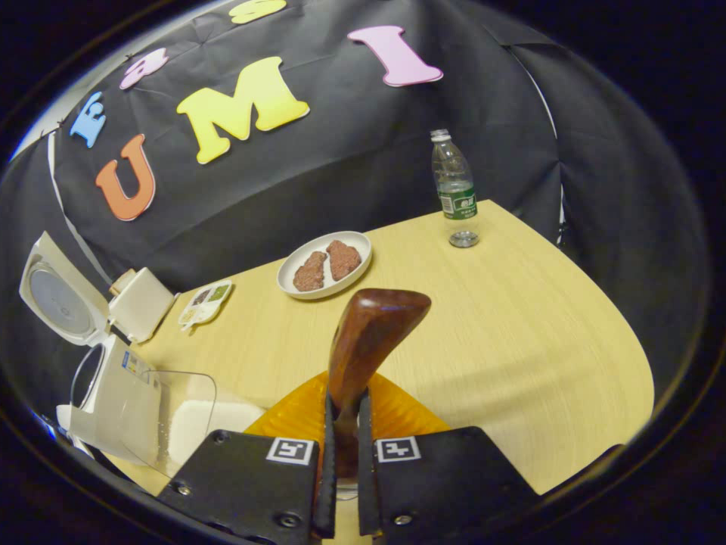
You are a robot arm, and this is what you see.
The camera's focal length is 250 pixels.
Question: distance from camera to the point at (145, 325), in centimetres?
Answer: 47.0 cm.

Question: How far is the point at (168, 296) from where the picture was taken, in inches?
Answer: 23.5 in.

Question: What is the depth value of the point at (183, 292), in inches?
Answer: 28.4 in.

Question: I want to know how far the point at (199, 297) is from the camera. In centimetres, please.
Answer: 55.7 cm.

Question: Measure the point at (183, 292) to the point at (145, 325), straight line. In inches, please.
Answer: 10.6 in.

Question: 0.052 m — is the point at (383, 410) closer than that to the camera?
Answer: No.

